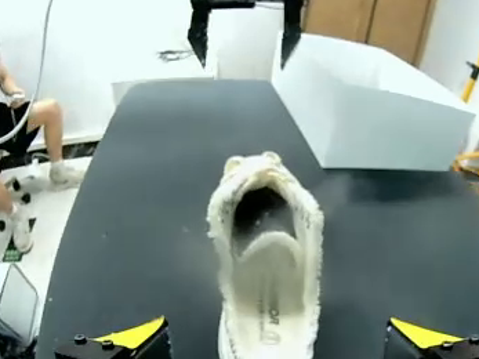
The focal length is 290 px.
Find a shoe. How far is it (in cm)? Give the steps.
Position in the image: (265, 220)
Edge pixels: (219, 276), (319, 268)
Size in pixels = √((319 - 219)² + (276 - 268)²) = 100 px
True size ≈ 7.7 cm
Distance = focal length × true size / size in pixels = 290 × 7.7 / 100 = 22.3 cm
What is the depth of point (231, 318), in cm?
20.9
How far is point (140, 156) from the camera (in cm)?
40.3
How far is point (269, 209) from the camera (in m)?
0.27
